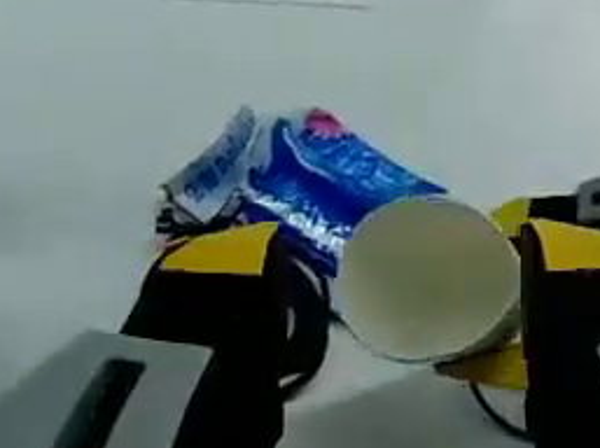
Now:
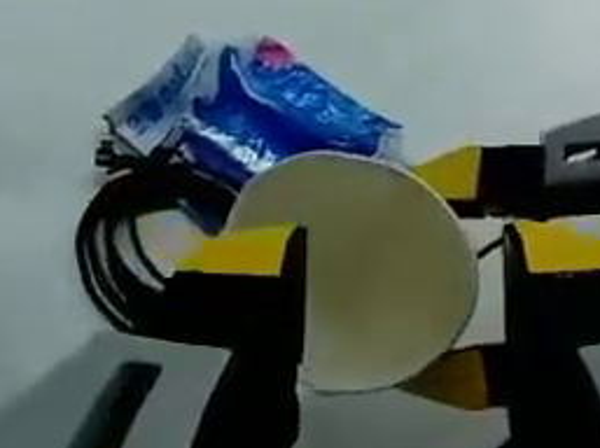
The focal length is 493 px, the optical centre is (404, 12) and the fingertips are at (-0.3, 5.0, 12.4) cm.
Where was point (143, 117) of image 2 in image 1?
[200, 186]
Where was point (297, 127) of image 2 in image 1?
[349, 194]
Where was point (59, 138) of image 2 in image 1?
[111, 202]
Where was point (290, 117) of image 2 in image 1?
[342, 185]
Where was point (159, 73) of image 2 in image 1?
[215, 144]
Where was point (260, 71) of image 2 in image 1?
[311, 140]
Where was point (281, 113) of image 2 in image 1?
[333, 181]
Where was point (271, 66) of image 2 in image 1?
[321, 135]
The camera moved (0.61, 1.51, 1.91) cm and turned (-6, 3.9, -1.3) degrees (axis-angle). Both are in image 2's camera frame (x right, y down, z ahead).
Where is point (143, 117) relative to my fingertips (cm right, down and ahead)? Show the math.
In image 1: (200, 186)
Lens distortion: too large to triangulate
Depth by eye ≈ 28.1 cm
Right of the camera ≈ -16.8 cm
Down from the camera ≈ 6.8 cm
From the fingertips = (right, down, depth) − fingertips = (-16.8, 6.8, 28.1) − (-0.3, 5.0, 12.4) = (-16.5, 1.8, 15.7) cm
Between the fingers? no
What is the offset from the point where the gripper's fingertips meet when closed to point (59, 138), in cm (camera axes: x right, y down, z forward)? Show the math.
In image 1: (111, 202)
Lens distortion: too large to triangulate
Depth by eye ≈ 24.9 cm
Right of the camera ≈ -21.8 cm
Down from the camera ≈ 8.0 cm
From the fingertips = (right, down, depth) − fingertips = (-21.8, 8.0, 24.9) − (-0.3, 5.0, 12.4) = (-21.5, 3.0, 12.5) cm
Between the fingers? no
